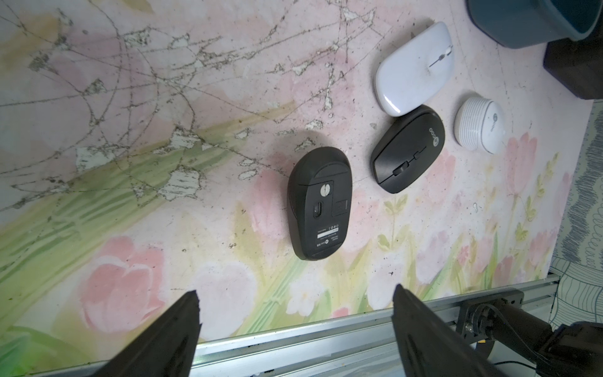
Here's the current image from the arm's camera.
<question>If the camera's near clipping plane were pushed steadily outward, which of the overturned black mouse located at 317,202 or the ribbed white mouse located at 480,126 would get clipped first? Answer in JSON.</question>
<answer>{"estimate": "the overturned black mouse"}</answer>
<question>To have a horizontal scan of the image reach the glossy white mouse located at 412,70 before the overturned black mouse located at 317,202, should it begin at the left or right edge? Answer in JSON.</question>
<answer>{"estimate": "right"}</answer>
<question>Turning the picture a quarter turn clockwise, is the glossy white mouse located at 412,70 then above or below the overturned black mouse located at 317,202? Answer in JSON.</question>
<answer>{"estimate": "below"}</answer>
